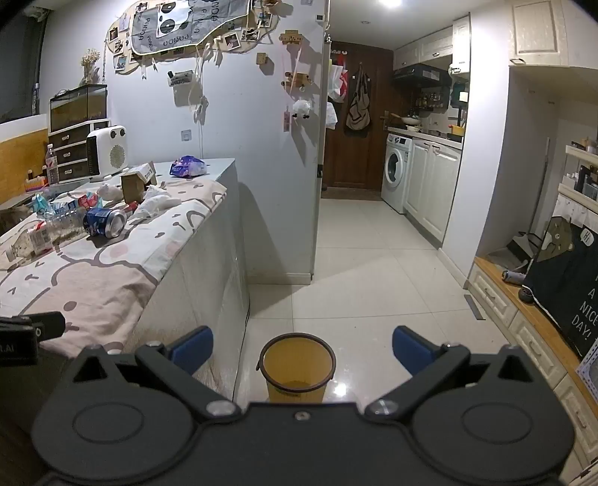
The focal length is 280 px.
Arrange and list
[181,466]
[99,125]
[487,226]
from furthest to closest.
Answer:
[487,226], [99,125], [181,466]

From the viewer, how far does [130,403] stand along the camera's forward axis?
50 mm

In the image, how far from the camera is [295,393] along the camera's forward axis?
766 mm

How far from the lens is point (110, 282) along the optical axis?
332 mm

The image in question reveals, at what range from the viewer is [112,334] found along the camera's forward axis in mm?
266

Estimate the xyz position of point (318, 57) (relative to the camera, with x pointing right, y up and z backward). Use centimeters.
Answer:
(6.4, 95.3, -105.8)

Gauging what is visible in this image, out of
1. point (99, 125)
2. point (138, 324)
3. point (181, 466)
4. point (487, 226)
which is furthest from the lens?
point (487, 226)

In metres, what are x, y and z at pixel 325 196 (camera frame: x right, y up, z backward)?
(0.243, 0.739, -3.196)

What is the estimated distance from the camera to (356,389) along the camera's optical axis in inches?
40.70

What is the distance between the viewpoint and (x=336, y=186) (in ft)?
11.37

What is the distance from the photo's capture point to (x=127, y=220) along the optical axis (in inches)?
21.23

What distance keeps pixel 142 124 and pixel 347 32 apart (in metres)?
2.44

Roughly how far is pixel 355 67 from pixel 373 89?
36.4cm

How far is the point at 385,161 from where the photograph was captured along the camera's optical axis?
3050mm

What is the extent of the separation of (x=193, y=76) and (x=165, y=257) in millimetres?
1087

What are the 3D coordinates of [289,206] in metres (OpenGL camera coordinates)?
(-0.081, 0.275, -1.437)

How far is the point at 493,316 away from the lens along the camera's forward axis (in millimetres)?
1354

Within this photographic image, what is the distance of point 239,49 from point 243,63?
81 mm

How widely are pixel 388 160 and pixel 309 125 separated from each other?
2019mm

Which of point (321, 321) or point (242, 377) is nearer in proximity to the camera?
point (242, 377)

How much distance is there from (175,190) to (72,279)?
47.9cm

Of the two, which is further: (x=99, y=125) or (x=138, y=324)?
(x=99, y=125)

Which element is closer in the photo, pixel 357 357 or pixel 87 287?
pixel 87 287
